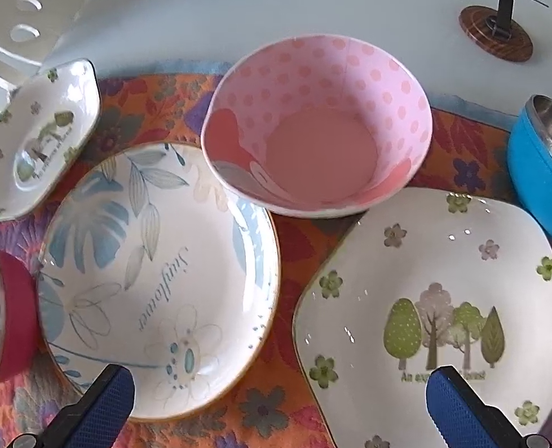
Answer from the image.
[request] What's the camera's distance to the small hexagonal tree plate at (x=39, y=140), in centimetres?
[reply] 31.4 centimetres
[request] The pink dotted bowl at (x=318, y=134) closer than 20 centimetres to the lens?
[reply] no
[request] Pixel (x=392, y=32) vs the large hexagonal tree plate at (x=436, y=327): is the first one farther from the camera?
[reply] yes
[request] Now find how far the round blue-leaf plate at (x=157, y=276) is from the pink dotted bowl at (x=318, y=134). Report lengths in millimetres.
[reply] 160 millimetres
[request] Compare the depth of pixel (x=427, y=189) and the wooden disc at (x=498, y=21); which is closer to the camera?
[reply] pixel (x=427, y=189)
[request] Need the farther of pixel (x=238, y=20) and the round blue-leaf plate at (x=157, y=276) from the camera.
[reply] pixel (x=238, y=20)
